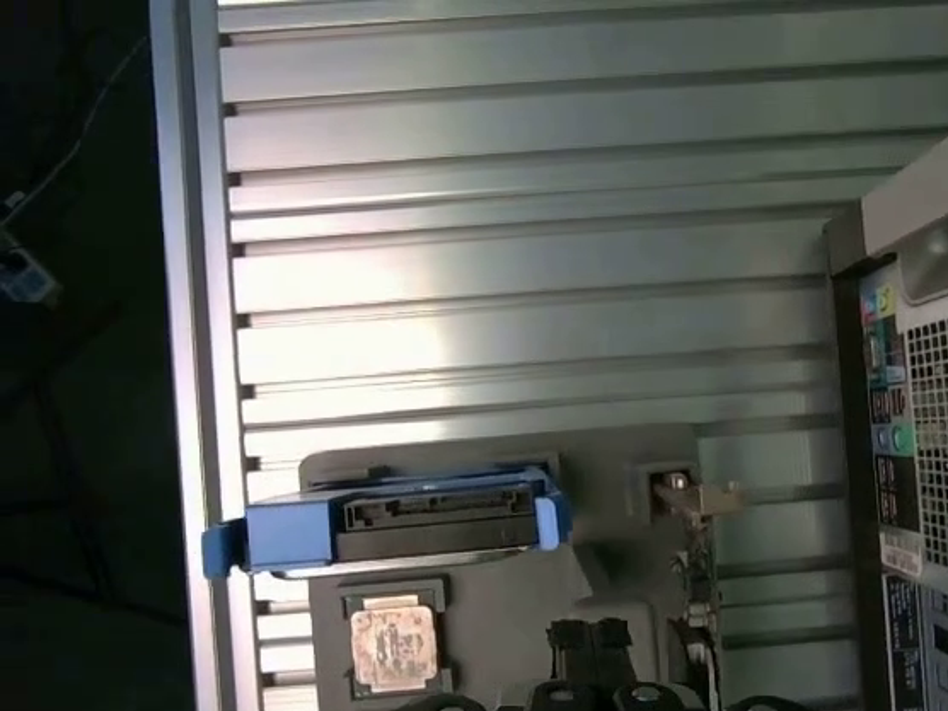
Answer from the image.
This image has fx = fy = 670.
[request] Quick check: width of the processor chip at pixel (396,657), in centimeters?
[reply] about 4.4 centimeters
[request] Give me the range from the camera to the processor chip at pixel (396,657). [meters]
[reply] about 0.349 meters
